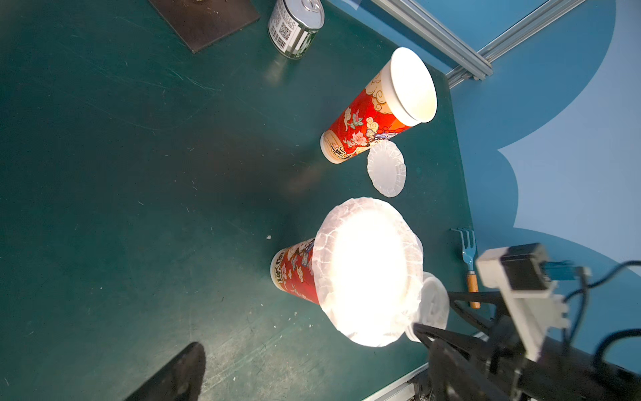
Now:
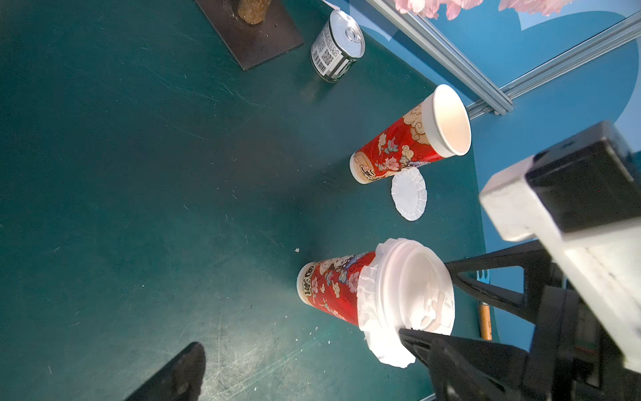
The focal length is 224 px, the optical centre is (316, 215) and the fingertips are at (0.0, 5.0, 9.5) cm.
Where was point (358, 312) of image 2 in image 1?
[317, 294]
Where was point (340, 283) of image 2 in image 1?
[303, 267]
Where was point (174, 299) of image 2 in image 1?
[138, 299]
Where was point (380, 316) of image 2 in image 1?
[333, 295]
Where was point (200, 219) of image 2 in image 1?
[158, 214]
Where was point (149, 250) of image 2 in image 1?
[103, 251]
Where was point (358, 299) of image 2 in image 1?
[315, 281]
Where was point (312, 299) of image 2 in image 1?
[284, 285]
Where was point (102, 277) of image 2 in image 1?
[54, 283]
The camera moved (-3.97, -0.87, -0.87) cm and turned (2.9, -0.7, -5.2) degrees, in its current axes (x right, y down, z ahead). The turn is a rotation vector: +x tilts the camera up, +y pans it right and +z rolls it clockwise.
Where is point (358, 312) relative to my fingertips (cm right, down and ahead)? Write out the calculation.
Same point in image 1: (317, 294)
Lens distortion: small
Corrected for the turn = (317, 294) rotated by (-2.9, 0.7, 5.2) degrees = (312, 307)
Parallax in x = 312 - 358 = -46 px
Pixels from centre = 312 - 316 = -4 px
Depth = (focal length * move right - pixels from centre * move ahead) / parallax = (224 * (-3.97) - (-4) * (-0.87)) / (-46) = (-889.28 - 3.48) / (-46) = -892.76 / (-46) = 19.4 cm
Right of the camera ~ 3.6 cm
Down from the camera ~ 7.8 cm
From the fingertips = (right, down, depth) - fingertips = (3.6, 7.8, 19.4) - (0.0, 5.0, 9.5) = (3.6, 2.8, 9.9) cm
Between the fingers? no
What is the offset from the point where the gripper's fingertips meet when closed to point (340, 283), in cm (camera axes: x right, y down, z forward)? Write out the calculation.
Same point in image 1: (303, 267)
Lens distortion: small
Corrected for the turn = (303, 267) rotated by (-2.9, 0.7, 5.2) degrees = (300, 278)
Parallax in x = 300 - 340 = -40 px
Pixels from centre = 300 - 316 = -16 px
Depth = (focal length * move right - pixels from centre * move ahead) / parallax = (224 * (-3.97) - (-16) * (-0.87)) / (-40) = (-889.28 - 13.92) / (-40) = -903.2 / (-40) = 22.6 cm
Right of the camera ~ 2.4 cm
Down from the camera ~ 6.4 cm
From the fingertips = (right, down, depth) - fingertips = (2.4, 6.4, 22.6) - (0.0, 5.0, 9.5) = (2.4, 1.4, 13.1) cm
Between the fingers? no
